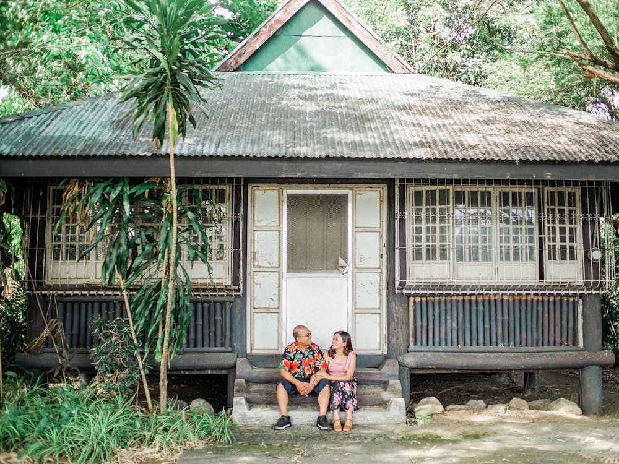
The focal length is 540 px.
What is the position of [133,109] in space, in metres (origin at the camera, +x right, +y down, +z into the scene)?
(-1.75, -1.22, 5.39)

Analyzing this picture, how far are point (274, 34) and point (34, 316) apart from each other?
5.61m

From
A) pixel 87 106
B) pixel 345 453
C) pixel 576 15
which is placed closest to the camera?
pixel 345 453

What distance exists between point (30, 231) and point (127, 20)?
2788 mm

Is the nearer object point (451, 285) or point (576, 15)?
point (451, 285)

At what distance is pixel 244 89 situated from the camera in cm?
813

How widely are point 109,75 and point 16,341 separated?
201 inches

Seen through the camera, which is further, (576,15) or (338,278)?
(576,15)

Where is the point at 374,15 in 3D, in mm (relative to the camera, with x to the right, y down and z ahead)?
(1842, -6091, 15066)

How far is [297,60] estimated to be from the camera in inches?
357

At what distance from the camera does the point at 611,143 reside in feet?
20.2

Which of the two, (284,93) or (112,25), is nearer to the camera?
(284,93)

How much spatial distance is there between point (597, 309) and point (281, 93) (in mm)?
5162

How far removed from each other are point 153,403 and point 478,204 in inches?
178

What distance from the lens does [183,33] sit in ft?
18.4

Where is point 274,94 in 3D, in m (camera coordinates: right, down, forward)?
(-0.51, -2.01, 7.86)

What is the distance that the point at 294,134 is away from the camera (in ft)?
20.7

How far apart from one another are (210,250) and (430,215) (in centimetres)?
272

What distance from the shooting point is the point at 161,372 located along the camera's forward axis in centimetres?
556

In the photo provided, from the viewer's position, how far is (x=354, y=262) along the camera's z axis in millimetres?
6683

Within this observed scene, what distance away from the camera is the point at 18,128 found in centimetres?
636

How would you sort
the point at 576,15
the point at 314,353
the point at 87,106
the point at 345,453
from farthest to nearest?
the point at 576,15, the point at 87,106, the point at 314,353, the point at 345,453

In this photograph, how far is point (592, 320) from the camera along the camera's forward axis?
657 centimetres
